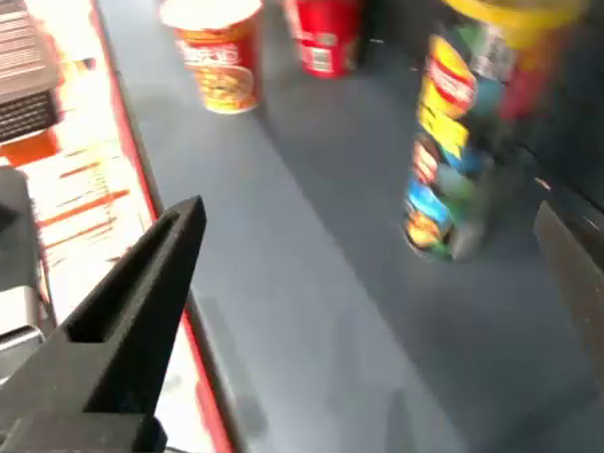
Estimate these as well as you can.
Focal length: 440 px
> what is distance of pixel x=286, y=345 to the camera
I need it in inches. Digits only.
12
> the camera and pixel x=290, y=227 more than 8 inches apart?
yes
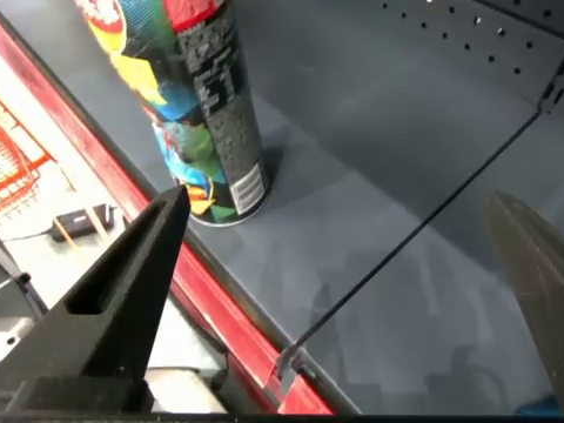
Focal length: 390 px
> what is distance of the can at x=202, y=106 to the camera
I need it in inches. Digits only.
7
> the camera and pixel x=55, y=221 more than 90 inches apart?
no
